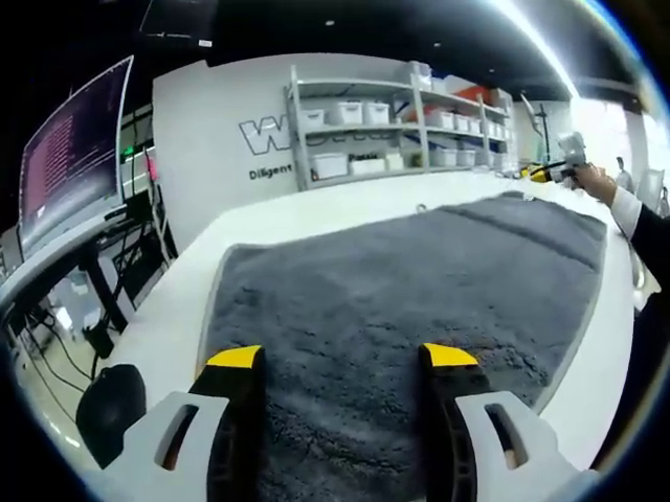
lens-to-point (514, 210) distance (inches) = 14
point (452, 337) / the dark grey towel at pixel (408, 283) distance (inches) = 3
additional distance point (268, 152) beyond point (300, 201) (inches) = 66
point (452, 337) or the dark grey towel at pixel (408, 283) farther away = dark grey towel at pixel (408, 283)
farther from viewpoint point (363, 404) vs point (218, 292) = point (218, 292)
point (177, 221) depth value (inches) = 86
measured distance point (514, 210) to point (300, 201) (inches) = 26
